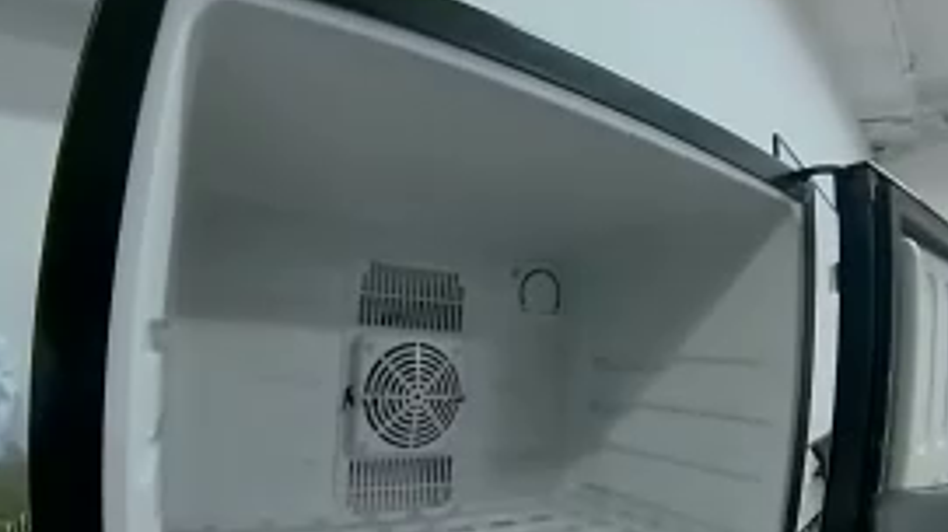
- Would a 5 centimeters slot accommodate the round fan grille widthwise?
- No
